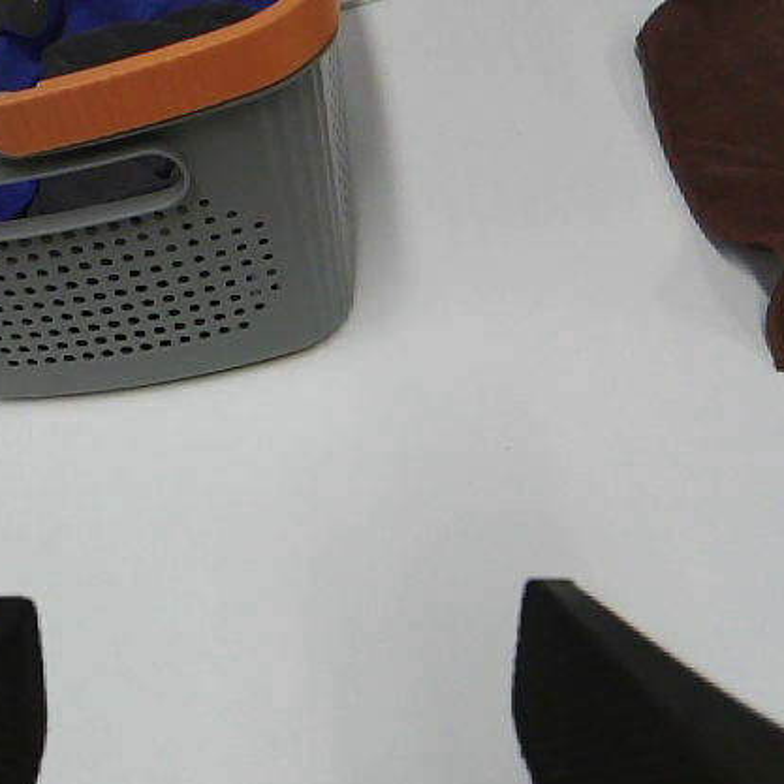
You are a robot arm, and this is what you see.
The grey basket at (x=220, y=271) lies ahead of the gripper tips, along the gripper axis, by 32.7 cm.
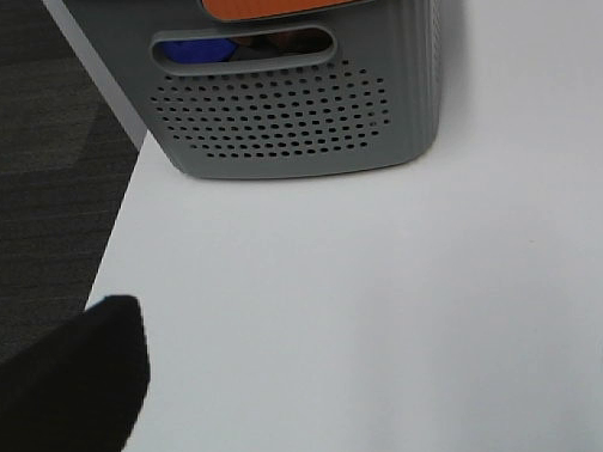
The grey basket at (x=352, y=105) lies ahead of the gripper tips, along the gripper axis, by 31.1 cm.
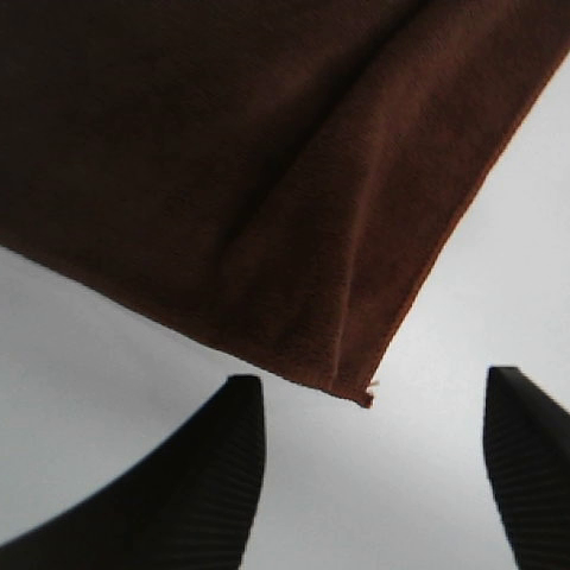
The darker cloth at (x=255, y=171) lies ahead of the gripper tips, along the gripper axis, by 8.0 cm.
